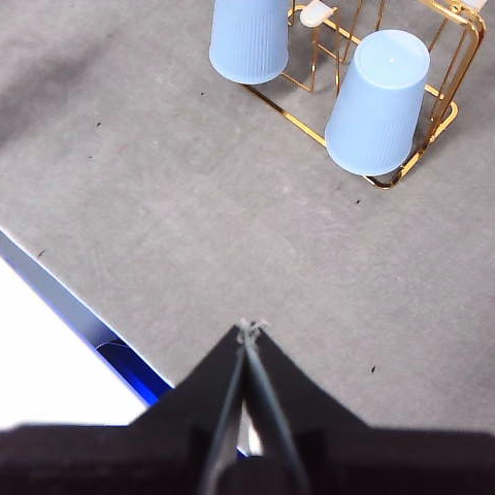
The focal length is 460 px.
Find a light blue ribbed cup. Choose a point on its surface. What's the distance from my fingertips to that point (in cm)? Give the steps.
Where the fingertips would meet: at (254, 357), depth ≈ 12.3 cm
Light blue ribbed cup: at (369, 131), depth ≈ 38.4 cm
Forward = object depth − fingertip depth = 38.4 − 12.3 = 26.1 cm
Right of the fingertips ≈ 9.7 cm
Down from the fingertips ≈ -12.4 cm
Straight-line distance = √(forward² + right² + down²) = √(26.1² + 9.7² + (-12.4)²) = 30.5 cm
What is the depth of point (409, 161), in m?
0.480
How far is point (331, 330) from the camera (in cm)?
43.5
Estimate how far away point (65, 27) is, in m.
0.569
